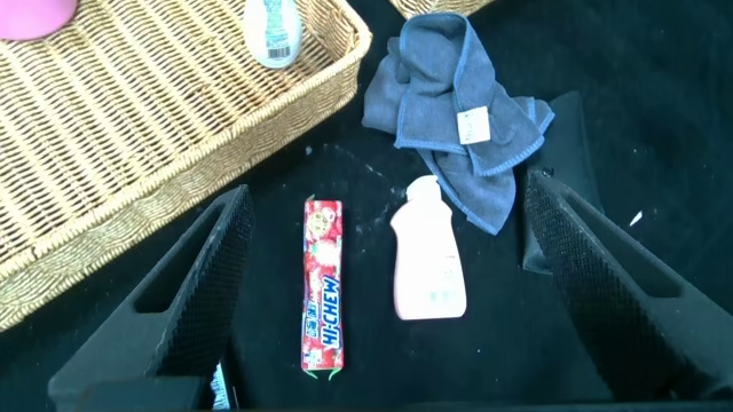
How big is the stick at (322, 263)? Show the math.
True span ≈ 12.5 cm
Edges: (322, 200), (322, 370)
Span in the image = 370 - 200 = 170 px
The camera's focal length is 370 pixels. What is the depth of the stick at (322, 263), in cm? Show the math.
Depth = focal length * true span / span in the image = 370 * 12.5 / 170 = 27.2 cm
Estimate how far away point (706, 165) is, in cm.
38.7
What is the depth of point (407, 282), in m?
0.278
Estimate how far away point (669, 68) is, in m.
0.424
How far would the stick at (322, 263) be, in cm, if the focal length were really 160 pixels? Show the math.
Depth = focal length * true span / span in the image = 160 * 12.5 / 170 = 11.8 cm
